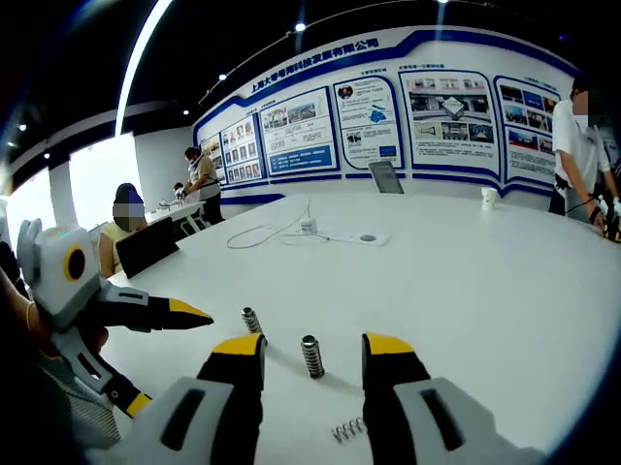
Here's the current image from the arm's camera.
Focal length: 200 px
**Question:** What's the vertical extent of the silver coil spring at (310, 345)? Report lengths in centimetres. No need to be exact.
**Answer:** about 6 centimetres

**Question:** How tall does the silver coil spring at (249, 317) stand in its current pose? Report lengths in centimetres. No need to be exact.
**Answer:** about 6 centimetres

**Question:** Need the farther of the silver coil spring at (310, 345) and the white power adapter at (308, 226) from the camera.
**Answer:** the white power adapter

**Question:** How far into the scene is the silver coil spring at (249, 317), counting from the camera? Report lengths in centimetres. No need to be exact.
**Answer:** about 20 centimetres

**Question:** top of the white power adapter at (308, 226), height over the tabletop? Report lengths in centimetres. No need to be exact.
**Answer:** about 4 centimetres

